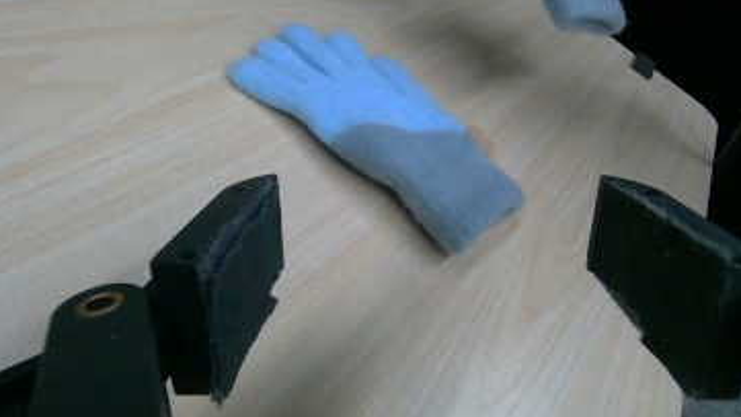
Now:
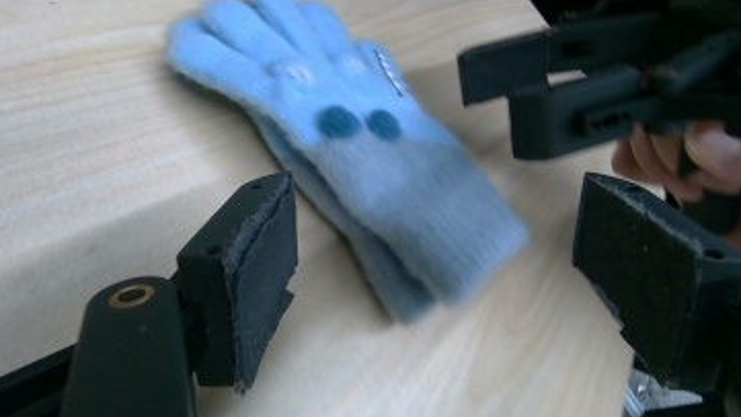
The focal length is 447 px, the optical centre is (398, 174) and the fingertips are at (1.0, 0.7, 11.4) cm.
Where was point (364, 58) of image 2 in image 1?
[377, 69]
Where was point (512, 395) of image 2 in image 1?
[569, 308]
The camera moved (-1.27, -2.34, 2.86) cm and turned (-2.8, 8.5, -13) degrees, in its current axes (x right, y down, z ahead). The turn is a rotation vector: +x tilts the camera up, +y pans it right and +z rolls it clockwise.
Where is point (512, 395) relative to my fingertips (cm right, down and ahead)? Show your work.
Same point in image 1: (569, 308)
Lens distortion: small
Without the rotation = (569, 308) rotated by (2.8, -8.5, 13) degrees = (465, 306)
Shift in y = 306 − 395 = -89 px
Pixels from centre = 306 − 174 = 132 px
Depth = (focal length × move down − pixels from centre × move ahead) / shift = (447 × (-2.34) − 132 × 2.86) / (-89) = (-1045.98 − 377.52) / (-89) = -1423.5 / (-89) = 16.0 cm
Right of the camera = (x − centre x) × depth / focal length = (512 − 398) × 16.0 / 447 = 4.1 cm
Down from the camera = (y − centre y) × depth / focal length = (395 − 174) × 16.0 / 447 = 7.9 cm
Offset = (right, down, depth) − fingertips = (4.1, 7.9, 16.0) − (1.0, 0.7, 11.4) = (3.1, 7.2, 4.6) cm
Would the fingertips close on that exact spot? no
